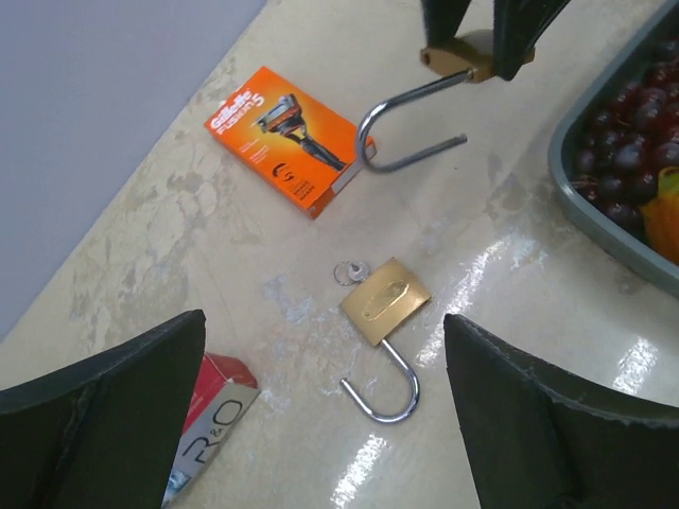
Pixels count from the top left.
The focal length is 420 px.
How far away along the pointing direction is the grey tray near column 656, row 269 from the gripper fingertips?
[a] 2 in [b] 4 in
[b] 4 in
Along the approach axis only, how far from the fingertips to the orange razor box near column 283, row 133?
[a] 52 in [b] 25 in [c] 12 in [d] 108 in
[c] 12 in
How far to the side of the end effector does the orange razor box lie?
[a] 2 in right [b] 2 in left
[b] 2 in left
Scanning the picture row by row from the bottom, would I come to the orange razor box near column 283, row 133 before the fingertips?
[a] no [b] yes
[a] no
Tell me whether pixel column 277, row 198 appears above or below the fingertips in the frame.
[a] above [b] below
[a] above
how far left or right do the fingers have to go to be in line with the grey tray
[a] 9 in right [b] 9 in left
[a] 9 in right
